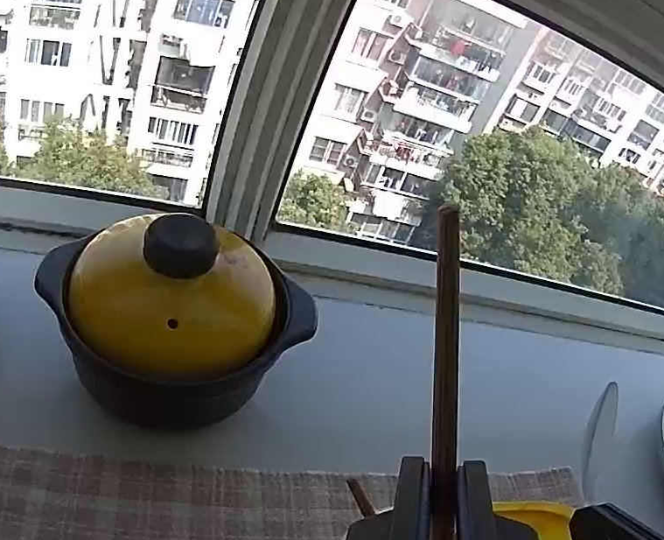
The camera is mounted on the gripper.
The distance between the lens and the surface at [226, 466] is 34.8 centimeters.
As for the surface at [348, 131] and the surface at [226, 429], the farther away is the surface at [348, 131].
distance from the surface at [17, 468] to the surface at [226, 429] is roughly 15.6 centimeters
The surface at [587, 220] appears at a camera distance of 58.1 centimeters.
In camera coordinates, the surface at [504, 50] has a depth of 44.4 centimeters.
